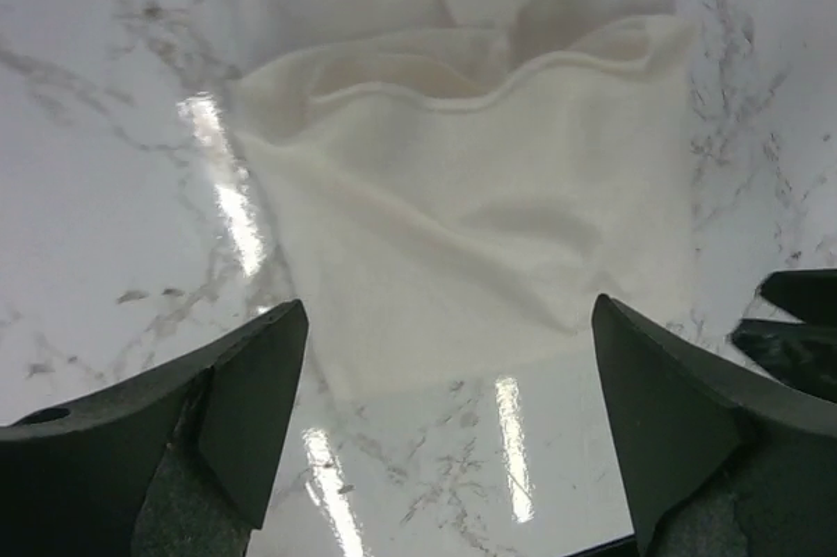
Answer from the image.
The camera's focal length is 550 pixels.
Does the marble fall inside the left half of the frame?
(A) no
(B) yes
(B) yes
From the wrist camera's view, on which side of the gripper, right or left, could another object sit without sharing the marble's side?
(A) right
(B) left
(A) right
